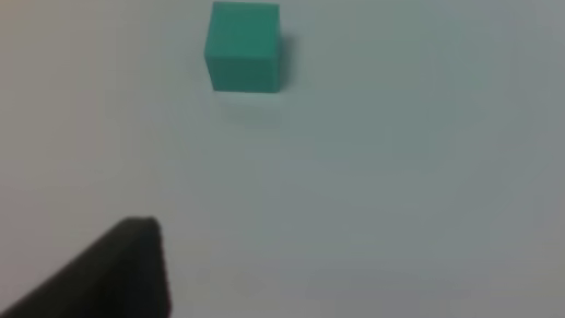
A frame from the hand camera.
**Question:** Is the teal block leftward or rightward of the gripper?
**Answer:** left

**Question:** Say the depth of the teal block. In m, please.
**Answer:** 0.377

